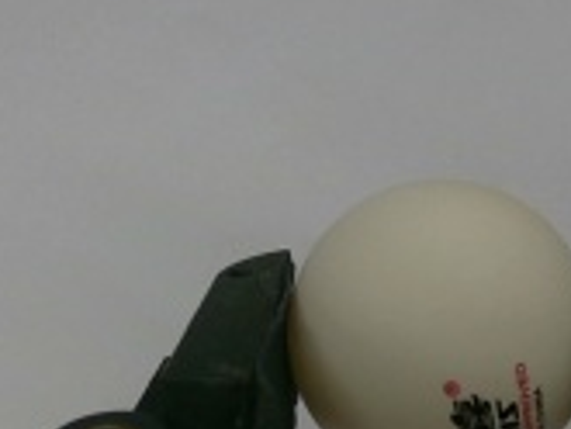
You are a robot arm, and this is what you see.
For this image, determine the depth of the point at 181,19. No need to be exact.
Its depth is about 280 millimetres.
I'd like to know the distance between the point at 181,19 and the point at 354,281. No need to be exact.
Roughly 219 millimetres.
Is it the case that the point at 375,281 lies farther from the camera than the point at 330,1? (Y/N)
N
The point at 39,108 is it farther from camera than the point at 53,275? (Y/N)
Y
Taking depth into account, what's the distance between the point at 330,1 and the point at 375,281? No need to be exact.
Looks like 224 millimetres.
